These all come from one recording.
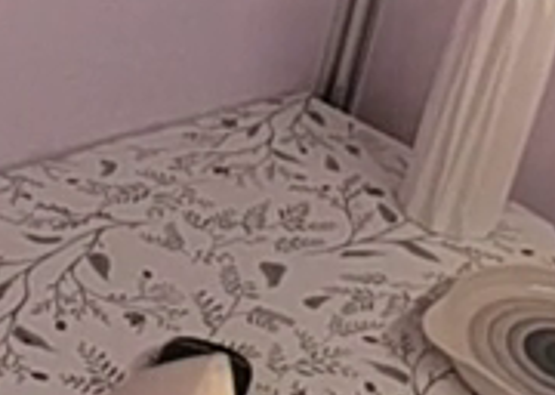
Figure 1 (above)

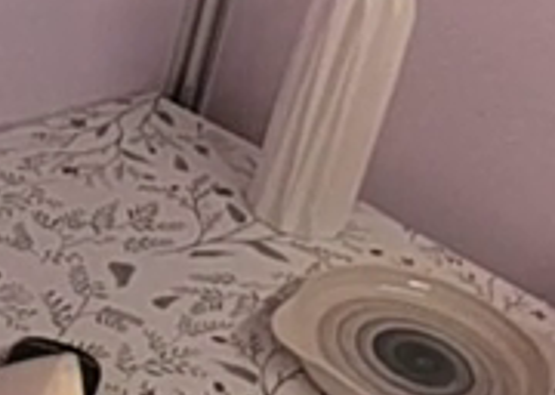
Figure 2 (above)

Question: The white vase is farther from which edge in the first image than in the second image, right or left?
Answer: Left.

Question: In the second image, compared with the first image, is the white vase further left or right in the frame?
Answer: Left.

